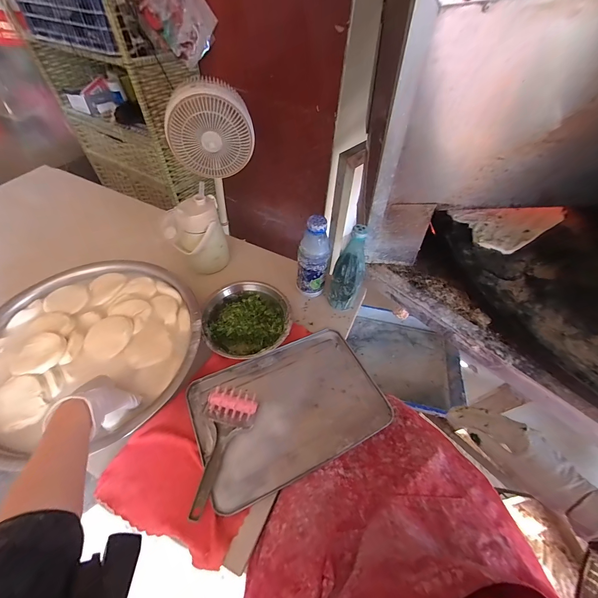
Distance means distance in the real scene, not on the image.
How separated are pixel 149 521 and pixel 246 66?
134.8 centimetres

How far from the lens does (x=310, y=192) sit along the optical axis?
47.89 inches

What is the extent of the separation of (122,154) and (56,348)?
3.610 ft

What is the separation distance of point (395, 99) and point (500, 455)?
477 millimetres

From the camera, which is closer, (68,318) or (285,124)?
(68,318)

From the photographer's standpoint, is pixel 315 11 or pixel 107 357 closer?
pixel 107 357

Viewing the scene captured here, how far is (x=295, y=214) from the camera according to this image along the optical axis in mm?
1350

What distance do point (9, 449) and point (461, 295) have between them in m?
0.832

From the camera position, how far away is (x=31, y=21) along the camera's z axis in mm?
940

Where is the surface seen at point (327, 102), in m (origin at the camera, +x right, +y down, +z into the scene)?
(0.094, -0.643, 0.928)

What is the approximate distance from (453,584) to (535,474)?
0.161m

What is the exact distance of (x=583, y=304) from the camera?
525 millimetres

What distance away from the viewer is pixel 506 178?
0.459m

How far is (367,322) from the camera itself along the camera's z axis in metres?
1.013

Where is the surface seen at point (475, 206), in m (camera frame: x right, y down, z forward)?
(0.325, -0.170, 0.523)

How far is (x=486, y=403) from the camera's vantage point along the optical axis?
88.5 centimetres

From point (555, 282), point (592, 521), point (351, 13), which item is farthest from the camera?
point (351, 13)

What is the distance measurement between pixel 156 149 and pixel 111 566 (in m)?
1.212

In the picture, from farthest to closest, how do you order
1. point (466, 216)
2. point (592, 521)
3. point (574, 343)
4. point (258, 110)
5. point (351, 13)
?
point (258, 110), point (351, 13), point (466, 216), point (574, 343), point (592, 521)

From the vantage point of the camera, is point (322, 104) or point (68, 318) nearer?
point (68, 318)

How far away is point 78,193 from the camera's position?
0.964 m

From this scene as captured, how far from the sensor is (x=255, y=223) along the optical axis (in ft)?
4.992

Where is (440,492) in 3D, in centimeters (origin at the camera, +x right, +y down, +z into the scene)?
(23.0, 31.5, 46.3)
